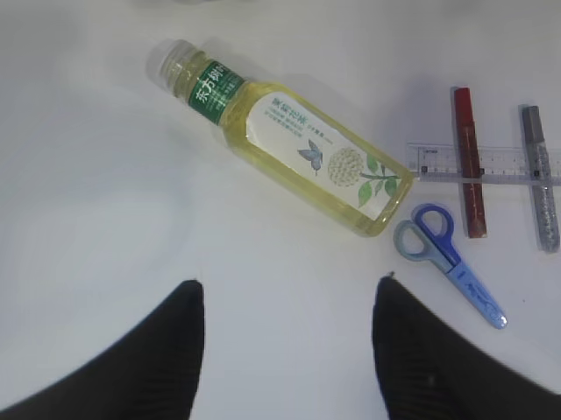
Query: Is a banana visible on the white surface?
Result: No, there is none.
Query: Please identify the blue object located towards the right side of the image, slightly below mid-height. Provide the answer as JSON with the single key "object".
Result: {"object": "scissors"}
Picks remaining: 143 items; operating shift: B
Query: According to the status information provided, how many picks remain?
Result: There are 143 items remaining to be picked.
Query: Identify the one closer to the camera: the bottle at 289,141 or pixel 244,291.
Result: The bottle at 289,141
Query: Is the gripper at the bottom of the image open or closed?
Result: The gripper is open.
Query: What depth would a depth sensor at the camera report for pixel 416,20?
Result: ~39.0 centimeters
